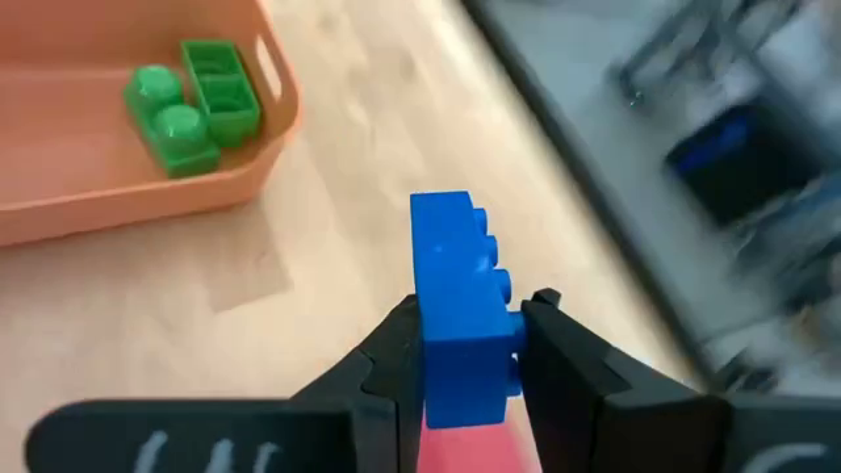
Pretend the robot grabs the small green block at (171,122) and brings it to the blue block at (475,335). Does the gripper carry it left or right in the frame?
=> right
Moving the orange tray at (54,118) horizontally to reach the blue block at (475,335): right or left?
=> right
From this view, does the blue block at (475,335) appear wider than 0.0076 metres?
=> yes
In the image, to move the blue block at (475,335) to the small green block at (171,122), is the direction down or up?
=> up
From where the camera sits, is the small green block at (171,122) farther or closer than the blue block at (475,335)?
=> farther
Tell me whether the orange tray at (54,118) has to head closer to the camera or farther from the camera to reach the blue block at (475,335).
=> closer
